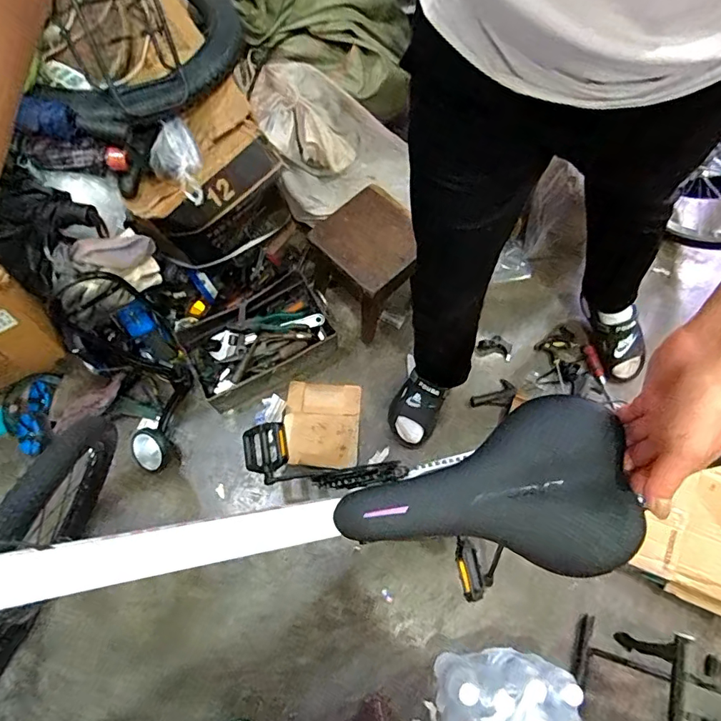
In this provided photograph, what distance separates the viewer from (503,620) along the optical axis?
3.398 ft

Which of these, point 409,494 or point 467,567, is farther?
point 467,567

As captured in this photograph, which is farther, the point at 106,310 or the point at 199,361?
the point at 199,361

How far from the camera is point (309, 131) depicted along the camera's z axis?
1240 millimetres

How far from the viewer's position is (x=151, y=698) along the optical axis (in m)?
0.95

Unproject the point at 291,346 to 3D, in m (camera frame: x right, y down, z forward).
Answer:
(-0.174, -0.032, 1.202)

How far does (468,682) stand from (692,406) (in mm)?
744

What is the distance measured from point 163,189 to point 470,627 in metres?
1.16

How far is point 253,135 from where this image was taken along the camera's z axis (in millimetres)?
1085

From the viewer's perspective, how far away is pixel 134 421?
119.3 cm

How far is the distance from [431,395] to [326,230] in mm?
462

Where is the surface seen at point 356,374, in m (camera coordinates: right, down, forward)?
(-0.014, 0.041, 1.285)

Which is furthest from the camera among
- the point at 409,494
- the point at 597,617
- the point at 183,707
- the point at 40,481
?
the point at 597,617

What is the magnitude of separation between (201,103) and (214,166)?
0.14m

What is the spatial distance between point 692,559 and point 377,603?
2.346 feet

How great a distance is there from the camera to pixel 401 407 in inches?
46.62

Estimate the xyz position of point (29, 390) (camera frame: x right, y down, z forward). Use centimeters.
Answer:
(-84.0, 7.9, 118.5)

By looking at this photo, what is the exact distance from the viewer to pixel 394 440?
120.1 cm

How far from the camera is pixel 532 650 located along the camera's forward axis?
1.00 m

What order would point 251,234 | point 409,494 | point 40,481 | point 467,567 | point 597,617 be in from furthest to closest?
1. point 251,234
2. point 597,617
3. point 467,567
4. point 40,481
5. point 409,494

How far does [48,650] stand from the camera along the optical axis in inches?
39.54

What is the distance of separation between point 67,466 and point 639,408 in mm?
752

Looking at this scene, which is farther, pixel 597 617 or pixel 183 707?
pixel 597 617
